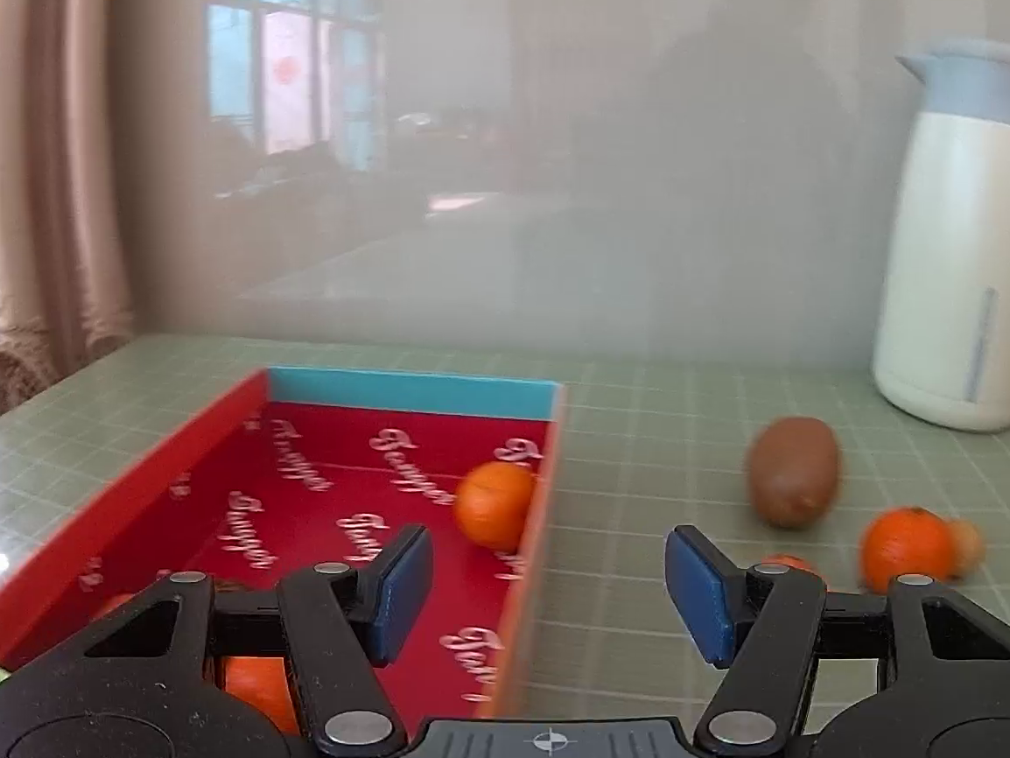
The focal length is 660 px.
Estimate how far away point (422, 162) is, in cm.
51.5
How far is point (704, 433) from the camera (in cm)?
38.3
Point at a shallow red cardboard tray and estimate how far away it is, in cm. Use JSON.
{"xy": [113, 548], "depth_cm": 20.4}
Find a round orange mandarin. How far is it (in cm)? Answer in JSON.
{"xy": [494, 503], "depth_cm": 26.1}
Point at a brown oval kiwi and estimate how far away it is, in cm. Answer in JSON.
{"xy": [795, 484], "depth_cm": 27.3}
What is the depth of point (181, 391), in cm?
43.6
